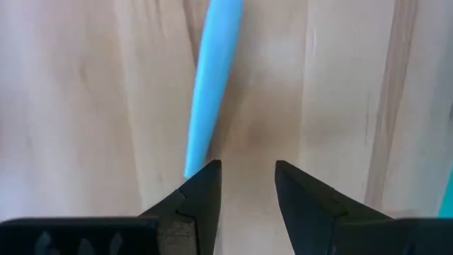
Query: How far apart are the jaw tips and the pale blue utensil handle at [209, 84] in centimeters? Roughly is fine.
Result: 4
